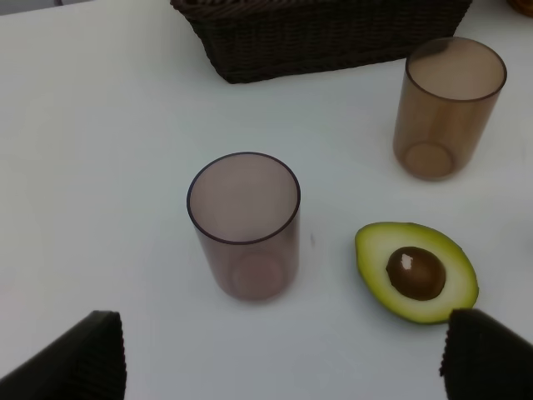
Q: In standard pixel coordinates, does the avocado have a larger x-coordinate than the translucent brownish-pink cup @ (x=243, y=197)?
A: yes
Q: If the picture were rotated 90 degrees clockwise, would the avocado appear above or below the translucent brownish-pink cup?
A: below
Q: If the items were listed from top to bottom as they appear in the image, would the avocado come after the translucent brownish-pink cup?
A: yes
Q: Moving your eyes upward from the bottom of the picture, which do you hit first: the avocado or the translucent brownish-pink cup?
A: the avocado
